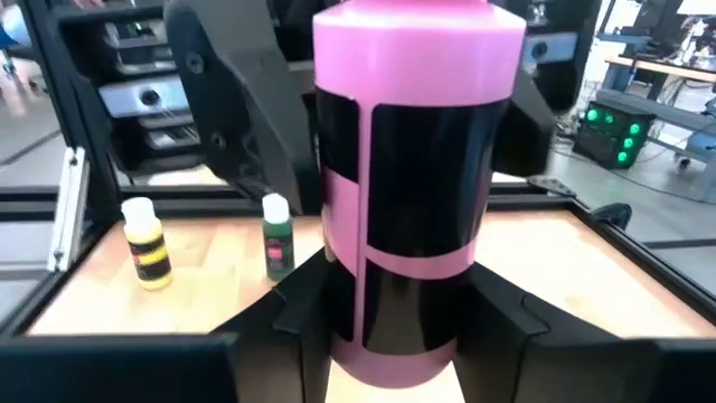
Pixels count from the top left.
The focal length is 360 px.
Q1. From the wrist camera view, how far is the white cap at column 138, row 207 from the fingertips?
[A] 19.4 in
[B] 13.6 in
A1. [B] 13.6 in

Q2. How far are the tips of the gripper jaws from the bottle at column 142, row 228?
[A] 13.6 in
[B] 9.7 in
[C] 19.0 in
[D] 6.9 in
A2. [A] 13.6 in

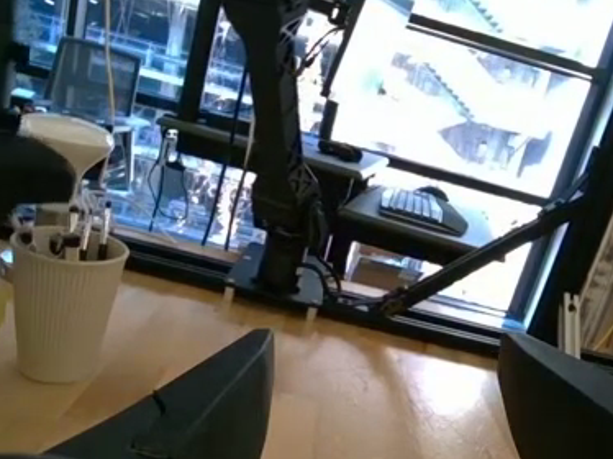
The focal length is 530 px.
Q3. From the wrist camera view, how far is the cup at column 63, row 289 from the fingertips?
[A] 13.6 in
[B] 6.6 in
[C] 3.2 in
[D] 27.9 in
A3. [A] 13.6 in

